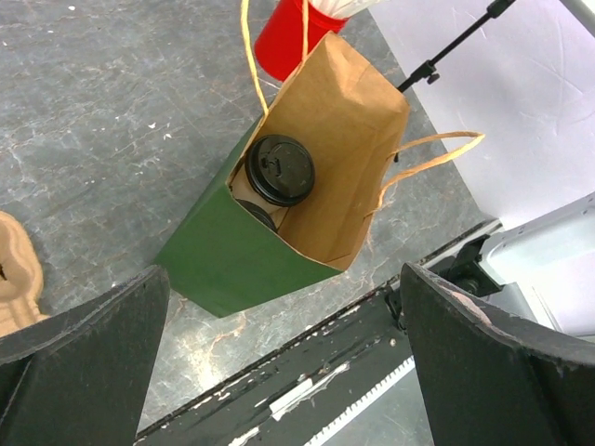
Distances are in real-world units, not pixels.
Q: I want to know how far the point at (x=216, y=282) is from the point at (x=475, y=330). Use a full sentence.
A: The 3D distance between the point at (x=216, y=282) and the point at (x=475, y=330) comes to 13.6in.
Q: I want to know how far the point at (x=569, y=216) is from the point at (x=193, y=403). Use a full sentence.
A: The 3D distance between the point at (x=569, y=216) and the point at (x=193, y=403) comes to 19.5in.
Q: I want to know how far the point at (x=94, y=208) is from the point at (x=131, y=414). Use a full sentence.
A: The 3D distance between the point at (x=94, y=208) and the point at (x=131, y=414) comes to 16.7in.
Q: i need the depth for the point at (x=193, y=403)
Use a full sentence.
A: The camera is separated from the point at (x=193, y=403) by 18.4in.
